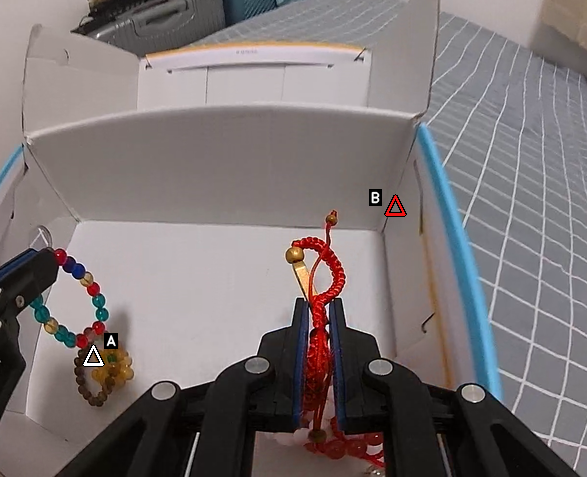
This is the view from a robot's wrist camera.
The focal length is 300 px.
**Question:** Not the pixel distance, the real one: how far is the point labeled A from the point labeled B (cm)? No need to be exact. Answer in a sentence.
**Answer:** My estimate is 27 centimeters.

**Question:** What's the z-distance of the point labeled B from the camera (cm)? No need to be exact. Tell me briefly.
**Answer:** 21 centimeters, roughly.

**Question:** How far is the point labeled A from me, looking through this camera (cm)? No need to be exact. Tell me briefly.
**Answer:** 19 centimeters.

